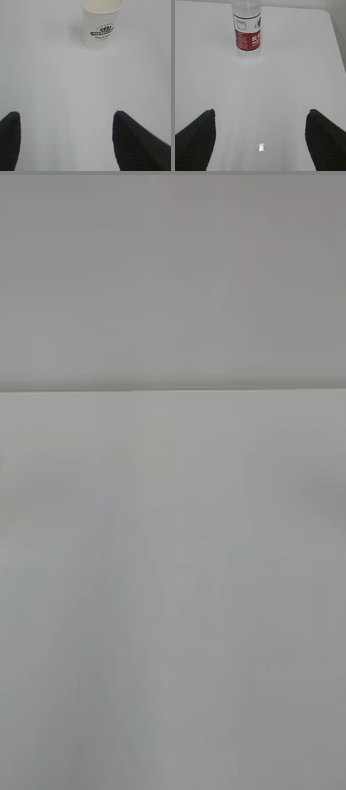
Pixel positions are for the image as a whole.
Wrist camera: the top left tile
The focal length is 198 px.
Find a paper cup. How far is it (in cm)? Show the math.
Position in the image: (102, 19)
Endpoints: (82, 13), (116, 24)
Apparent span = √((116 − 82)² + (24 − 13)²) = 36 px
Real span ≈ 7.6 cm
Depth = focal length × real span / apparent span = 198 × 7.6 / 36 = 41.8 cm
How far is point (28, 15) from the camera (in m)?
0.565
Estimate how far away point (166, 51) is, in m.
0.470
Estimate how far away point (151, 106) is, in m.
0.384
